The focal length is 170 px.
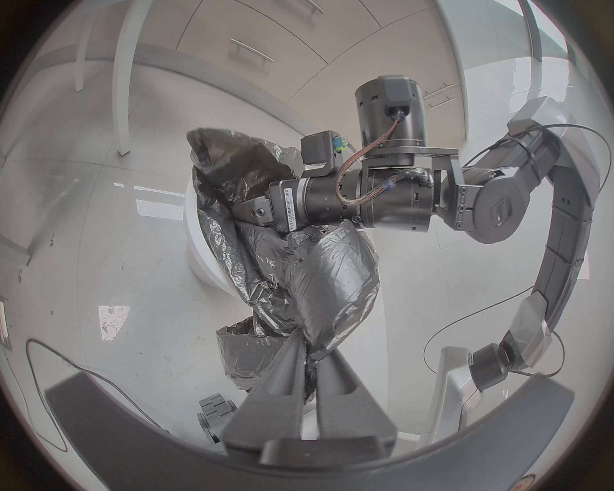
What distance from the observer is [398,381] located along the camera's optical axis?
80.9cm

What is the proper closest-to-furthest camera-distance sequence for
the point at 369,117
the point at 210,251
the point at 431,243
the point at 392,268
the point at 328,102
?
the point at 369,117, the point at 210,251, the point at 328,102, the point at 431,243, the point at 392,268

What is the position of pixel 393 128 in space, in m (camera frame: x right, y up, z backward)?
(0.065, 0.087, -0.098)

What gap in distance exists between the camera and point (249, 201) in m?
0.158

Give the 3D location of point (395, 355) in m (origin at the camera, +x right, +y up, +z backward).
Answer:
(0.574, -0.707, -0.865)

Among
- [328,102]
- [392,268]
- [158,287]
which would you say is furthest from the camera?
[392,268]

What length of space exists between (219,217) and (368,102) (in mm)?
176

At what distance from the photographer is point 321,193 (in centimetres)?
15.2

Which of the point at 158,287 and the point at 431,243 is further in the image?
the point at 431,243

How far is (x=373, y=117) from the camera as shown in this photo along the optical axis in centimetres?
10.4

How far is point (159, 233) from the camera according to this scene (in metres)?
0.279

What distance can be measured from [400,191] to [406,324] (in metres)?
1.047

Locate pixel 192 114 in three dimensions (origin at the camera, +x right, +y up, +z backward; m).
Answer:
(-0.354, 0.409, -0.363)

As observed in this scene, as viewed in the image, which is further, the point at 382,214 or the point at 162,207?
the point at 162,207

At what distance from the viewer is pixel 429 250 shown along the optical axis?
2.636 feet

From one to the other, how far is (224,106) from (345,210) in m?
0.661

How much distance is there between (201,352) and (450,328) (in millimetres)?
1104

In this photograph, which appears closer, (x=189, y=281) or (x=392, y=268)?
(x=189, y=281)

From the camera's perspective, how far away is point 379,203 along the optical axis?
126 millimetres

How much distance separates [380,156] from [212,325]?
16.34 inches

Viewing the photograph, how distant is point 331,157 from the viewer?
0.478 ft

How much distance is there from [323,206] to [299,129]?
78.4cm

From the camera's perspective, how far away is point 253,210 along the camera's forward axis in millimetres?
159
